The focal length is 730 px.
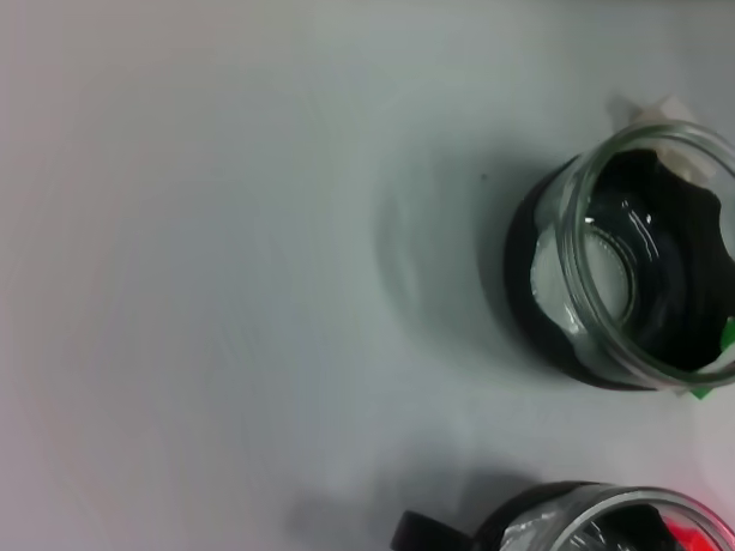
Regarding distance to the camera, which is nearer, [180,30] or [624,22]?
[180,30]

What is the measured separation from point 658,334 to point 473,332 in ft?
0.200

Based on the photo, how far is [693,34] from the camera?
0.283 meters

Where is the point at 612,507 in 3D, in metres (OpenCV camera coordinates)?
(0.060, 0.057, 0.181)

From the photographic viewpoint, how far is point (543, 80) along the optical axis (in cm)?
25.5

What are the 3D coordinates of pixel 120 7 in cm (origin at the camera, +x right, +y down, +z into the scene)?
(-7.1, -7.7, 21.1)

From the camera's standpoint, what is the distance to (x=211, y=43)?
0.218 meters

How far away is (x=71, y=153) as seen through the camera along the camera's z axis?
19.8 centimetres

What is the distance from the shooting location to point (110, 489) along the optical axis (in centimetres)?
18.4

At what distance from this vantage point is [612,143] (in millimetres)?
202

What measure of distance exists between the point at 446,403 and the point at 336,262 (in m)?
0.054

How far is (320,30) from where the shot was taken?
0.230 metres

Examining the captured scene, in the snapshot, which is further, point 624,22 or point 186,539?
point 624,22

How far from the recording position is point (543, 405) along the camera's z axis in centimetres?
23.0

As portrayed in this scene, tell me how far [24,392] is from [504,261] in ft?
0.462

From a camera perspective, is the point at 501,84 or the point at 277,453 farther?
the point at 501,84

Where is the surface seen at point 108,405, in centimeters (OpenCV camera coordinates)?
(-6.6, 3.3, 18.8)

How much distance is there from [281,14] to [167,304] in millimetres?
97

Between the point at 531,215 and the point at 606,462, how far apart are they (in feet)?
0.273

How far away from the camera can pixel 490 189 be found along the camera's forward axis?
0.785 ft

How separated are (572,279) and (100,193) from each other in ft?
0.419
